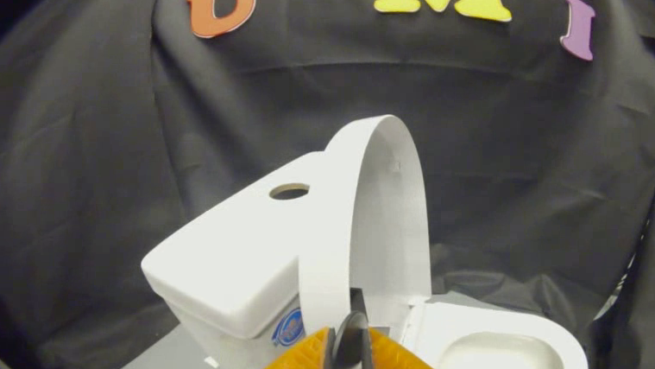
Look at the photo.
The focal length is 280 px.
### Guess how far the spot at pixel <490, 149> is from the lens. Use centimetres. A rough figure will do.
80 centimetres.

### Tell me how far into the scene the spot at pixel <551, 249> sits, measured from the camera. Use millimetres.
Around 820 millimetres.

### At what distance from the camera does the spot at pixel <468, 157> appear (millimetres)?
Looks like 840 millimetres.

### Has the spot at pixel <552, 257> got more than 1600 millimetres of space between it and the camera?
no

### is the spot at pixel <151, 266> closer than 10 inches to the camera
yes

